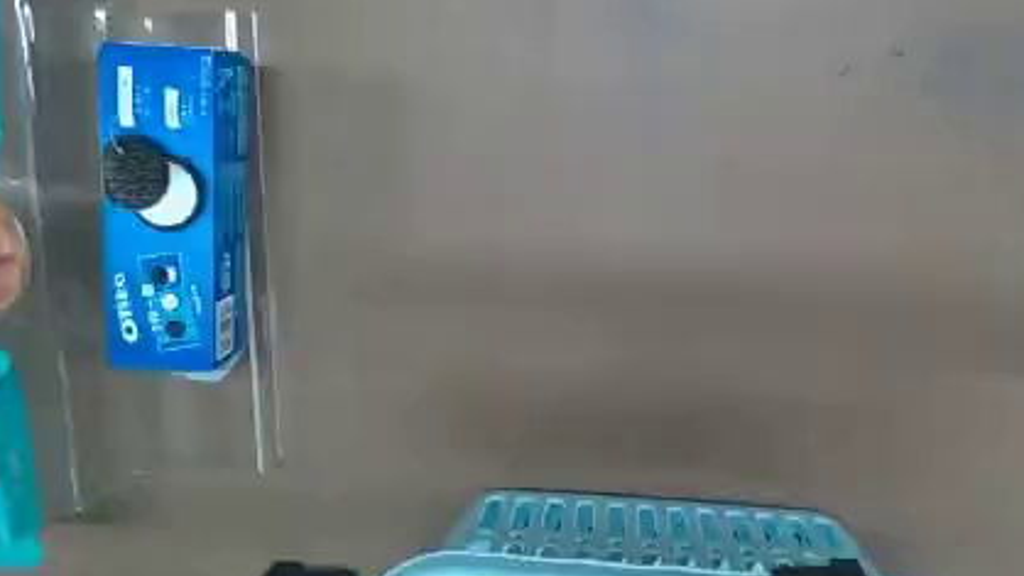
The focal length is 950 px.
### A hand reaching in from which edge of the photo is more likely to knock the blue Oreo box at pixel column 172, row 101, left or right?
Left.

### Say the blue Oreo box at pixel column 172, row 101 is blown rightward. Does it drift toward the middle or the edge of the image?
The middle.

